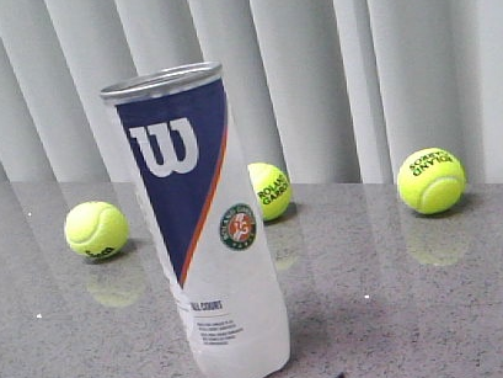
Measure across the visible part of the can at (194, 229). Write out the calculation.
Physical size ≈ 6.6 cm
Edges: (155, 241), (259, 212)
Apparent size = √((259 − 155)² + (241 − 212)²) = 108 px
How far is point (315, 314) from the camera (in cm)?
49.8
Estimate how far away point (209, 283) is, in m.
0.38
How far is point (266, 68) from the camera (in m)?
0.75
